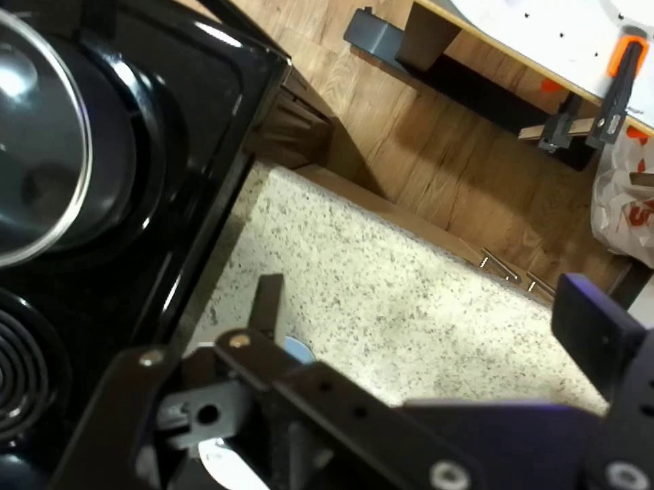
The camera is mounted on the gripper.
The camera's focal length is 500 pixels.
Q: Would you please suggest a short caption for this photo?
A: Robot gripper above a kitchen counter
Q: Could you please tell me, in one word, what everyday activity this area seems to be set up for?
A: Cooking
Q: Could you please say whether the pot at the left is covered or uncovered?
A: Covered with a glass lid
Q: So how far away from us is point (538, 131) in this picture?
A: 25.9 in
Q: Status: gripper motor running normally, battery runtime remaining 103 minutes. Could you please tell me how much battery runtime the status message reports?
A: 103 minutes
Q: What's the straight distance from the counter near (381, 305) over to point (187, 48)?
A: 12.0 in
